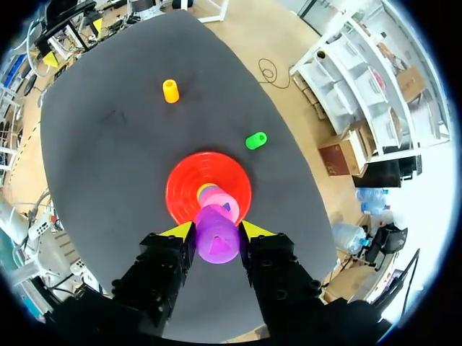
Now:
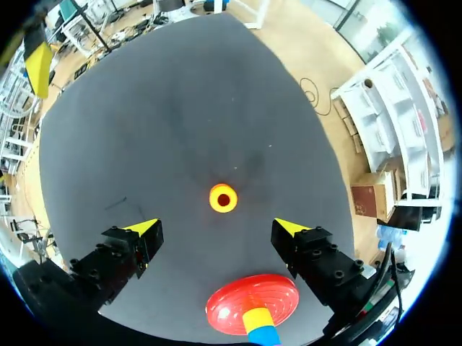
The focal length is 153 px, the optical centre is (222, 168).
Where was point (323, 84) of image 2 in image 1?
[282, 62]
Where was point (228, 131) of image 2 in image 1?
[177, 67]
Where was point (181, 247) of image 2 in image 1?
[146, 131]
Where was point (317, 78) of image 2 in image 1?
[276, 58]
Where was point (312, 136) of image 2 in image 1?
[232, 66]
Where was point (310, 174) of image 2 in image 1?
[232, 84]
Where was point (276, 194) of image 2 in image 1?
[207, 94]
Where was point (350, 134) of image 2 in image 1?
[311, 103]
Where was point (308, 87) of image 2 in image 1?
[266, 66]
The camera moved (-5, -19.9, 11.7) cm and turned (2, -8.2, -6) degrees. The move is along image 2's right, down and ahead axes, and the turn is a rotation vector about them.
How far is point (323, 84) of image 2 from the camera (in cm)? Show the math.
Match in image 1: (282, 62)
Lens distortion: too large to triangulate
Depth: about 109.5 cm
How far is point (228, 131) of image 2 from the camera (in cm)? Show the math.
Match in image 1: (177, 67)
Lens distortion: too large to triangulate
Depth: about 21.7 cm
